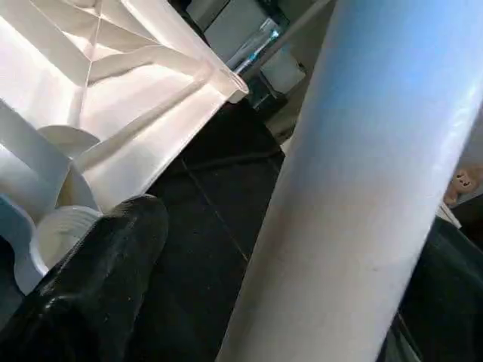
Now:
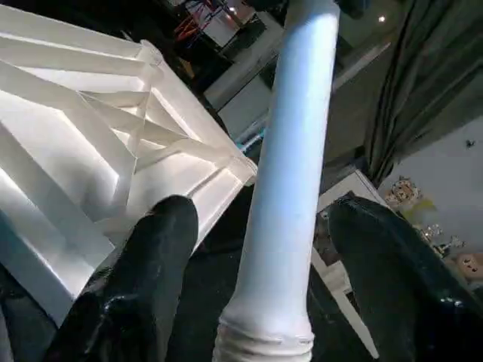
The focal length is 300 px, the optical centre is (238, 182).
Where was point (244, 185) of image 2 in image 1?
[228, 100]
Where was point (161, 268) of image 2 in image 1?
on the gripper
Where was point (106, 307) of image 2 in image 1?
on the gripper
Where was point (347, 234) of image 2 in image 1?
on the gripper
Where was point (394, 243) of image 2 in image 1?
on the gripper
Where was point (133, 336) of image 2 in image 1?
on the gripper
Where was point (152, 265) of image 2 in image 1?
on the gripper
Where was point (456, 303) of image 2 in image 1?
on the gripper
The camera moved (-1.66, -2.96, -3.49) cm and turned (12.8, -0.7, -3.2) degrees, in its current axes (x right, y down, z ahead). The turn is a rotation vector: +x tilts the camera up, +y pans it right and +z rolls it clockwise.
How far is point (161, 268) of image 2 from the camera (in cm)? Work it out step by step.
Match in image 1: it moves with the camera, so can't triangulate
Depth ≈ 6.2 cm
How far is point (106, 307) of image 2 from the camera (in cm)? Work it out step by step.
Match in image 1: it moves with the camera, so can't triangulate
Depth ≈ 5.1 cm
